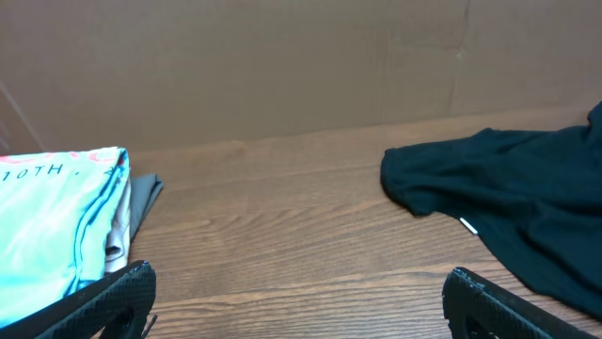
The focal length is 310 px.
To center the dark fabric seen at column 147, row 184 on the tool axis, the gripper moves 22 cm to the left and 14 cm down.
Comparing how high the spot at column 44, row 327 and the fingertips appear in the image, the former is lower.
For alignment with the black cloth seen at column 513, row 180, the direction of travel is right.
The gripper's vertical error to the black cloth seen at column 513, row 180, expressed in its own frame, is 12 cm down.
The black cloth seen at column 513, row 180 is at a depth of 41 cm.
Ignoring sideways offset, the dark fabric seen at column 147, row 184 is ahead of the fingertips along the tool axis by 31 cm.
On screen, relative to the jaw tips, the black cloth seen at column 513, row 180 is higher.
